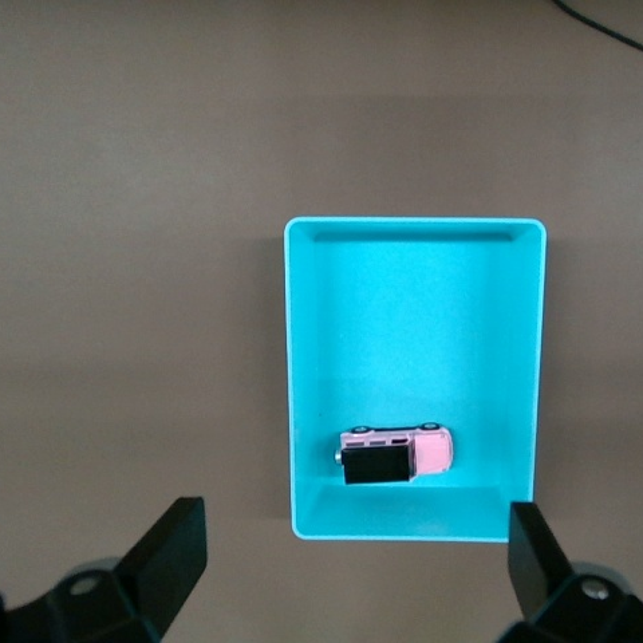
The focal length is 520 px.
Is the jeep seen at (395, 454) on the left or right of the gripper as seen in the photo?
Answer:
That's right.
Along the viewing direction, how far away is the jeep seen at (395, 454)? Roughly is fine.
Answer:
About 22 inches from the camera.
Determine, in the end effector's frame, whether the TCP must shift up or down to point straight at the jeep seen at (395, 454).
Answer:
It's down.
